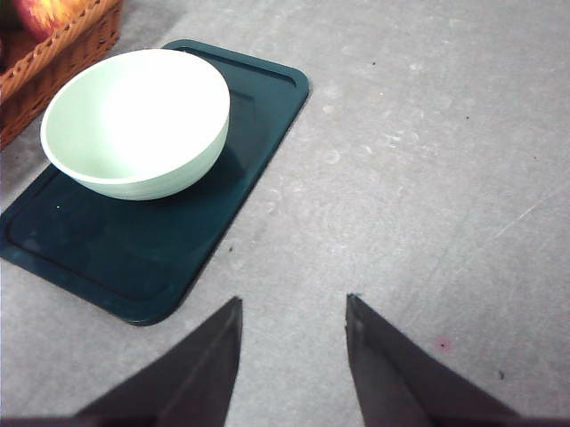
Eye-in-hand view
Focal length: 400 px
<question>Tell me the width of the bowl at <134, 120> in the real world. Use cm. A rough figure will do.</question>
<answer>13</answer>
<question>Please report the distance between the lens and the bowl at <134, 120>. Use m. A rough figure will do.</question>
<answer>0.34</answer>
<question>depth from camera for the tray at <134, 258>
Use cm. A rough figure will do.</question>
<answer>29</answer>
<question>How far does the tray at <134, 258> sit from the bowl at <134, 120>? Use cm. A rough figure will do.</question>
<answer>12</answer>
